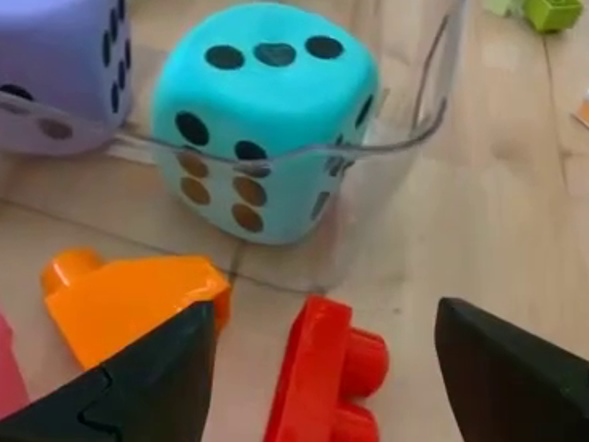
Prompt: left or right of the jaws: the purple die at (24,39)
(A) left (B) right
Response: (A)

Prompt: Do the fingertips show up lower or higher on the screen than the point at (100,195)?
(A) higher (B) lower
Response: (B)

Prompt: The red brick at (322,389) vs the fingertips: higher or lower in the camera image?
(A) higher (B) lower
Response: (B)

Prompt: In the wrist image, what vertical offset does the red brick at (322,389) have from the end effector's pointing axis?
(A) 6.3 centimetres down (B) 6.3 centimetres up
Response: (A)

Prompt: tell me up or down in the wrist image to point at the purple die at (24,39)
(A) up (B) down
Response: (A)

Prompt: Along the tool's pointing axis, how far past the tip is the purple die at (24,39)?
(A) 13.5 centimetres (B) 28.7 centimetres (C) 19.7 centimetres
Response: (A)

